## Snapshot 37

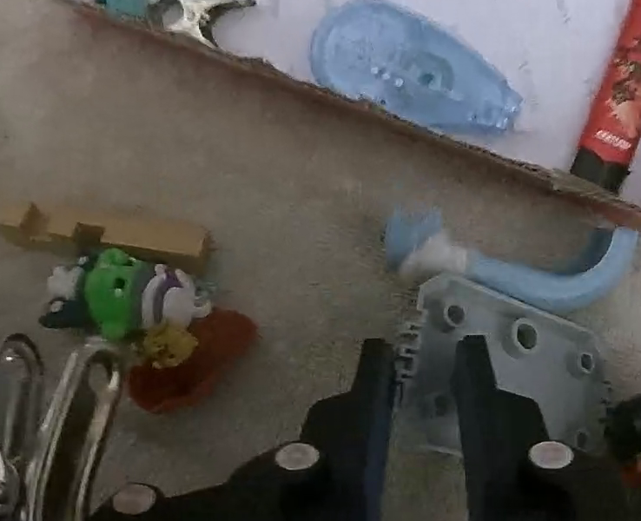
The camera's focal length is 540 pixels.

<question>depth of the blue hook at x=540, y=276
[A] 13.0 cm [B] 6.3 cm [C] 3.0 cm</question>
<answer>A</answer>
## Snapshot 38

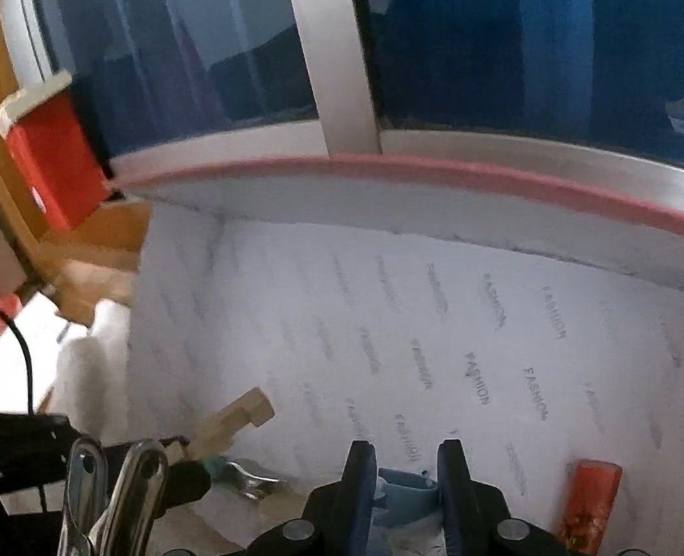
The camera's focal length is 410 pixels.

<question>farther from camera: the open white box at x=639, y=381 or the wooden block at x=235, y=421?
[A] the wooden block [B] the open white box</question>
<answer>A</answer>
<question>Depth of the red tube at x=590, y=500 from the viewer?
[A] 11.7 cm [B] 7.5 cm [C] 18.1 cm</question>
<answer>A</answer>
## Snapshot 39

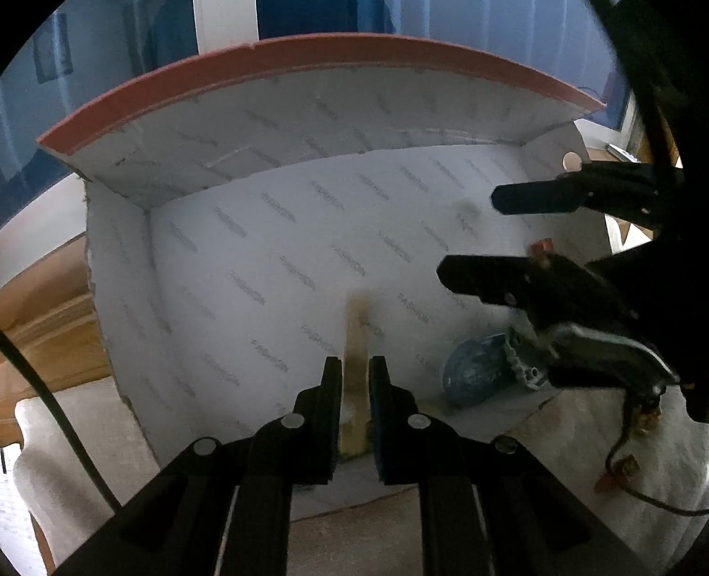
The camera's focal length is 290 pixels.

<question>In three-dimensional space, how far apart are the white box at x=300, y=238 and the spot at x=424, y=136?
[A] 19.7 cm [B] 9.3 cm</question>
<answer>B</answer>
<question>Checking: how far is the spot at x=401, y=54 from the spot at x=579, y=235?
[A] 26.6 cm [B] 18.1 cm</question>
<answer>B</answer>
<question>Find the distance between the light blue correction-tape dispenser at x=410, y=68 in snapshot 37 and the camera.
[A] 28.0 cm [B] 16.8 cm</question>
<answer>B</answer>
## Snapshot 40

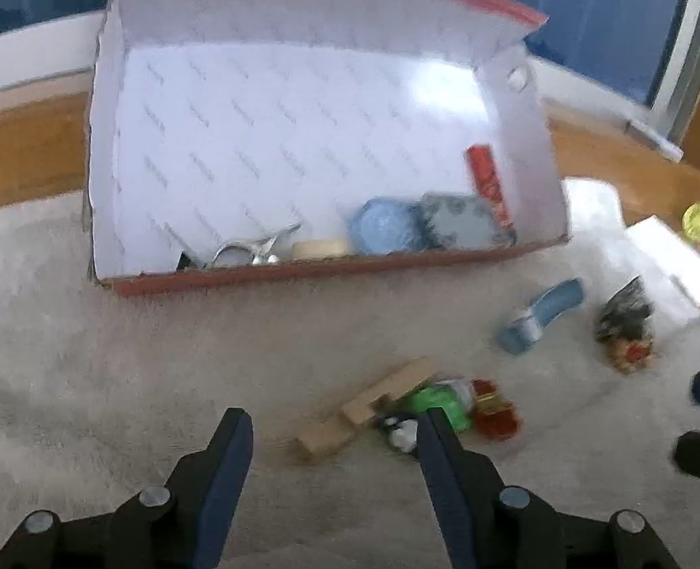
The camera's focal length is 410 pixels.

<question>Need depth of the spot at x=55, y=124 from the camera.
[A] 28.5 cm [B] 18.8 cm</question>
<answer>B</answer>
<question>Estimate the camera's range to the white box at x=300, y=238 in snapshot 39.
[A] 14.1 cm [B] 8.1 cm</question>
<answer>A</answer>
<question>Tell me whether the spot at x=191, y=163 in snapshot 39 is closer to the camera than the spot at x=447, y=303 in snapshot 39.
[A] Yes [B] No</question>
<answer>A</answer>
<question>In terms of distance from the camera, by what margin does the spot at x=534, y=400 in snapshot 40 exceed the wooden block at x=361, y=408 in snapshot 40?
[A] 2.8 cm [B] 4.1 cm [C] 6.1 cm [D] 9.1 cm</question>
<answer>A</answer>
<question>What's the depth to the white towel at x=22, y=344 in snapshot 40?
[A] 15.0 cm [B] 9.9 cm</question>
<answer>A</answer>
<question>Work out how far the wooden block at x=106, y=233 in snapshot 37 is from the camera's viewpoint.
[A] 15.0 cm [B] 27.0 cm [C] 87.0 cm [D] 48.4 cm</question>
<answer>A</answer>
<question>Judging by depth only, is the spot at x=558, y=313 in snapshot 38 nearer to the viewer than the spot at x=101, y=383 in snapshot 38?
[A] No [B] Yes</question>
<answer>B</answer>
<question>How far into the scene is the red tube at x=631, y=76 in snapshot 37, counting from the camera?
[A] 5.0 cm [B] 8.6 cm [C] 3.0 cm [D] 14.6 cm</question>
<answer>D</answer>
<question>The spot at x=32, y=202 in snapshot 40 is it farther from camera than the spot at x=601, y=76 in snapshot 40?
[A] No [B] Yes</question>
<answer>A</answer>
